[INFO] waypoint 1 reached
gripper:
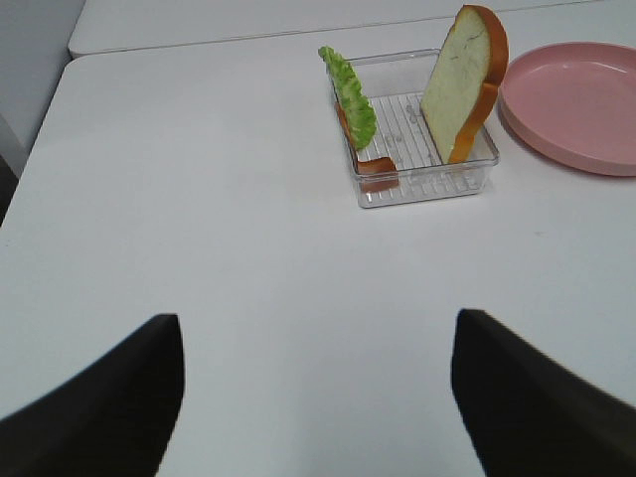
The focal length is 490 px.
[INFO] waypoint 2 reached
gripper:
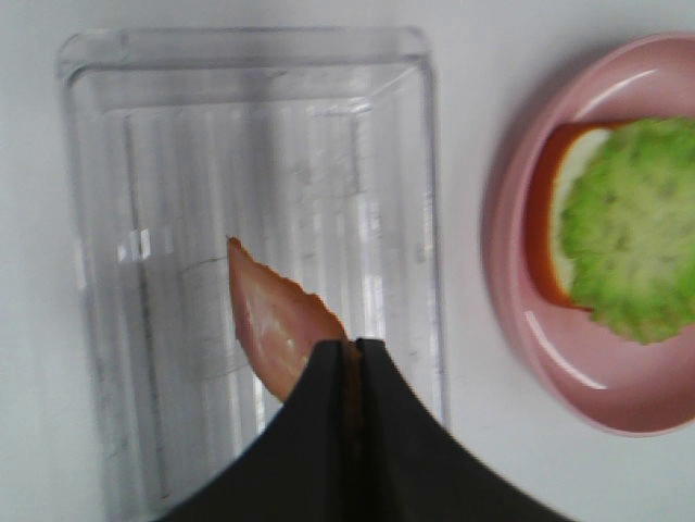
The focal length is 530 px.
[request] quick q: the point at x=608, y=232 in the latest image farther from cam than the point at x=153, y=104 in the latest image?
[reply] yes
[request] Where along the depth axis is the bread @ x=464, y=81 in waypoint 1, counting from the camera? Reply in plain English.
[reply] The distance from the camera to the bread @ x=464, y=81 in waypoint 1 comes out to 459 millimetres.
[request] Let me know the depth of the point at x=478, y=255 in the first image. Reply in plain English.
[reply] In camera coordinates, the point at x=478, y=255 in the first image has a depth of 433 millimetres.
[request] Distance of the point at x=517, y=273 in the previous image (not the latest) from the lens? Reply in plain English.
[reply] The camera is separated from the point at x=517, y=273 in the previous image (not the latest) by 419 millimetres.
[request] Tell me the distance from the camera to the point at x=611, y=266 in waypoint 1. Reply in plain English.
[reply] From where the picture was taken, the point at x=611, y=266 in waypoint 1 is about 420 millimetres away.
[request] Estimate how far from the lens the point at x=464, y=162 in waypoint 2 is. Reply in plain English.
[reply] The range from the camera to the point at x=464, y=162 in waypoint 2 is 276 millimetres.
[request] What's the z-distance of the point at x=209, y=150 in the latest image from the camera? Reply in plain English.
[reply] The camera sees the point at x=209, y=150 in the latest image at a depth of 234 millimetres.
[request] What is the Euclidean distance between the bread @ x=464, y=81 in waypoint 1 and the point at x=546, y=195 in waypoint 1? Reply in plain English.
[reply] The Euclidean distance from the bread @ x=464, y=81 in waypoint 1 to the point at x=546, y=195 in waypoint 1 measures 135 millimetres.
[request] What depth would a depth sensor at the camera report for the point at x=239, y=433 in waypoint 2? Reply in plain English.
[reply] The point at x=239, y=433 in waypoint 2 has a depth from the camera of 247 millimetres.
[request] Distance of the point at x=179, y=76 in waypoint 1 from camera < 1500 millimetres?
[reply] yes
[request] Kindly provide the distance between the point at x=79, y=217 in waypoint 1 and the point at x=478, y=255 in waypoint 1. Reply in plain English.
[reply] The real-world distance between the point at x=79, y=217 in waypoint 1 and the point at x=478, y=255 in waypoint 1 is approximately 379 millimetres.
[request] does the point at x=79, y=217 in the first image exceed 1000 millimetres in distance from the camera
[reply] no
